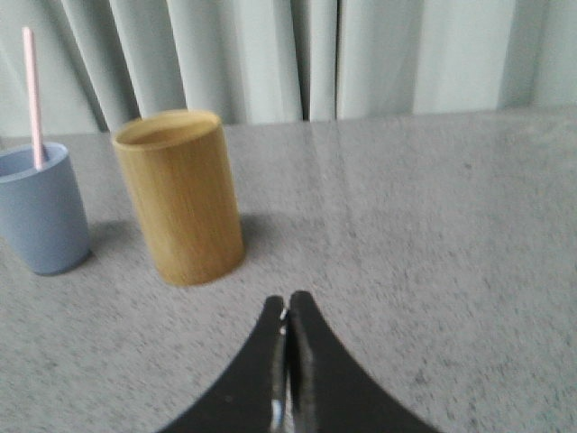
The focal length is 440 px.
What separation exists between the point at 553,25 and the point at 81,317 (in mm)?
675

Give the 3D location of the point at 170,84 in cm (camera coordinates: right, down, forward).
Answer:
(-19.1, -20.3, 74.4)

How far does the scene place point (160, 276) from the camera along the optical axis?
1.245 feet

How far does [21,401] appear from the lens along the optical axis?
0.942ft

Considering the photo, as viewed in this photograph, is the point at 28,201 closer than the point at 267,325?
No

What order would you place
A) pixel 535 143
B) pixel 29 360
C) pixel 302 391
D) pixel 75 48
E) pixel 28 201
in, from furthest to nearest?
pixel 75 48 > pixel 535 143 > pixel 28 201 > pixel 29 360 > pixel 302 391

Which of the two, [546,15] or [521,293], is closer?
[521,293]

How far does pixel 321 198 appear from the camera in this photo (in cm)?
47.7

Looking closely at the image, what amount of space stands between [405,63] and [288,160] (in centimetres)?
24.7

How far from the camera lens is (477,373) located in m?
0.268

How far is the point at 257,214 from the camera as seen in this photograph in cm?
46.3

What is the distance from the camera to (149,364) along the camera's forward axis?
302 mm

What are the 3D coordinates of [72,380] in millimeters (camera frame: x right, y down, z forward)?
(-142, 116, 298)

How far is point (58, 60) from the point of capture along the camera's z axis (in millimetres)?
713

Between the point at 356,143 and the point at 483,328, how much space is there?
0.344 m

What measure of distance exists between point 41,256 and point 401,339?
1.015 ft

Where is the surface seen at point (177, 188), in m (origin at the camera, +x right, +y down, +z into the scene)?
(-0.078, -0.013, 0.320)

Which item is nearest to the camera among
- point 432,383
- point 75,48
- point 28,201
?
point 432,383

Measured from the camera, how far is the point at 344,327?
1.022 ft

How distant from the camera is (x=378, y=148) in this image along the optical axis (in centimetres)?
57.4

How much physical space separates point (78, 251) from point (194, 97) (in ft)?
1.235

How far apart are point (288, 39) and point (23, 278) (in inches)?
18.20

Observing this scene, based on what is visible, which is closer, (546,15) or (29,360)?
(29,360)
